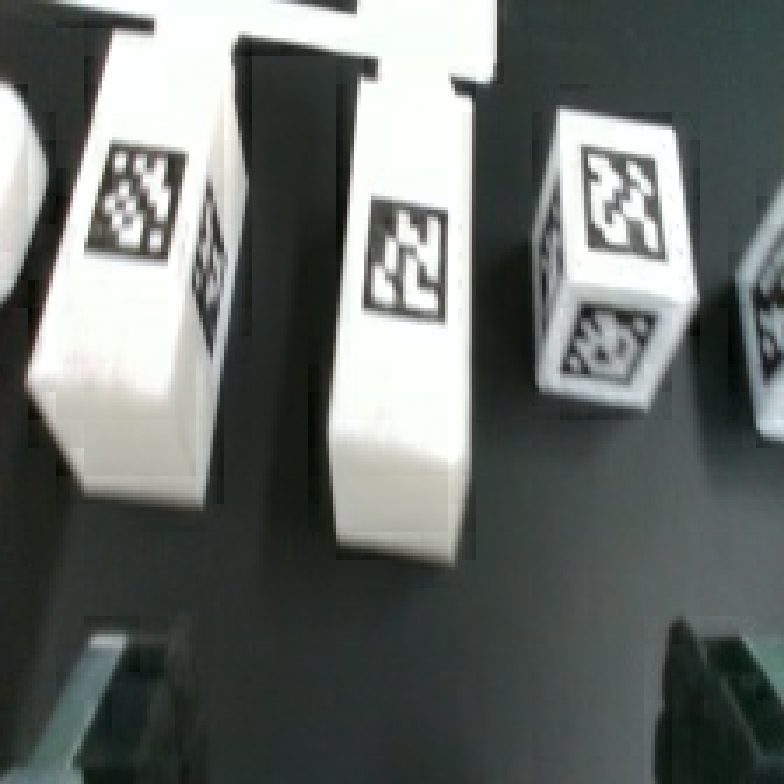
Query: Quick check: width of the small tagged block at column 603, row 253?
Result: around 0.041 m
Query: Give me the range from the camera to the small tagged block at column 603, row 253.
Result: around 0.135 m
